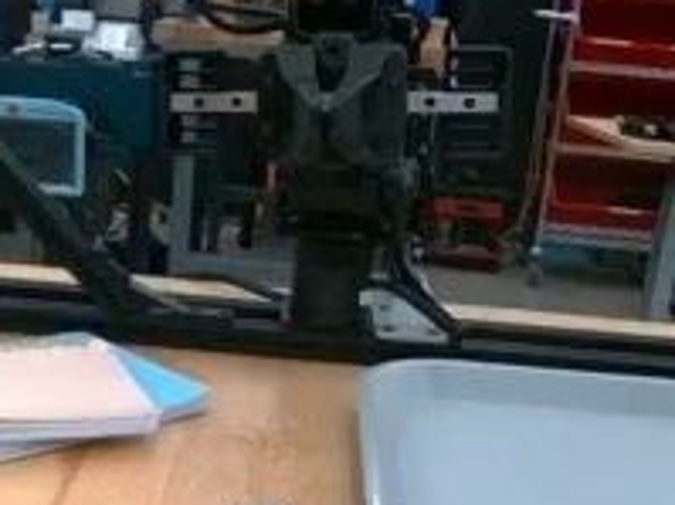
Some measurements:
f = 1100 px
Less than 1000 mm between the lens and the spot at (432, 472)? yes
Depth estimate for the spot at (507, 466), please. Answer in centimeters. 59.0 cm
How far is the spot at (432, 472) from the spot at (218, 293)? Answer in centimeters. 29.1 cm
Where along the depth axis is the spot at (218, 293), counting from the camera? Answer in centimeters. 81.5 cm
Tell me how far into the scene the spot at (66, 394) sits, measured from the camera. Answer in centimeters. 57.2 cm
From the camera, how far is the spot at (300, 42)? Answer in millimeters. 597 mm
